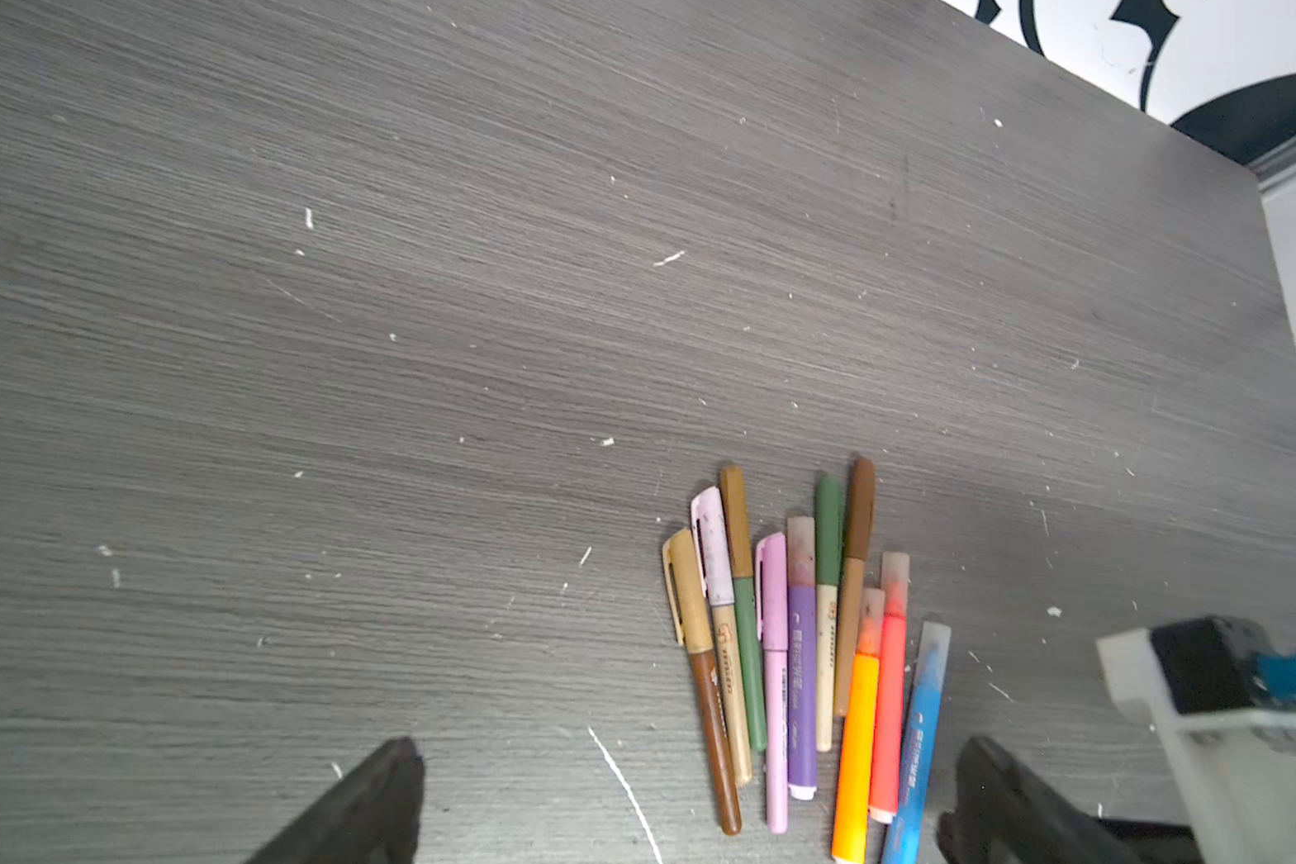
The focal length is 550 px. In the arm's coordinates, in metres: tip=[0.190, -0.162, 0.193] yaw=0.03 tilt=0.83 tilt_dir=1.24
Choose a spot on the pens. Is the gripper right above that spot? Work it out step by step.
Pens: pixel (796, 671)
Where the gripper would land: (537, 689)
Offset right in the picture ≈ 0.132 m
Offset up in the picture ≈ 0.006 m
Picture right, in the arm's axes = (cos(yaw), sin(yaw)) = (cos(0.03), sin(0.03)) = (1.000, 0.030)
Picture up, in the arm's axes = (-sin(yaw), cos(yaw)) = (-0.030, 1.000)
Move = offset right × picture right + offset up × picture up = 0.132 × (1.000, 0.030) + 0.006 × (-0.030, 1.000) = (0.132, 0.010) m
New position = tip + move = (0.190, -0.162) + (0.132, 0.010) = (0.322, -0.152) m
Length of the move = √(0.132² + 0.010²) = 0.132 m
Lined up (within 0.02 m)? 0.132 ≥ 0.02, so no
